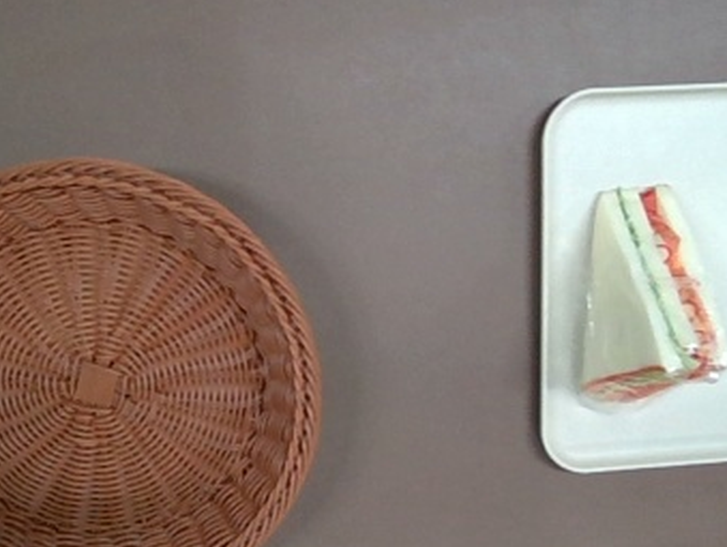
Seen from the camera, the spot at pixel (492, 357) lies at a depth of 60 centimeters.
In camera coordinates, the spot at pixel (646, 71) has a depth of 59 centimeters.
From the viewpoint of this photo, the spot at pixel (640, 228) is 57 centimeters away.
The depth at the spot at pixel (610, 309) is 57 centimeters.
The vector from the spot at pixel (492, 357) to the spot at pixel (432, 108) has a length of 18 centimeters.
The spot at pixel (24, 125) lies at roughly 54 centimeters from the camera.
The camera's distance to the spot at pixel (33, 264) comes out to 53 centimeters.
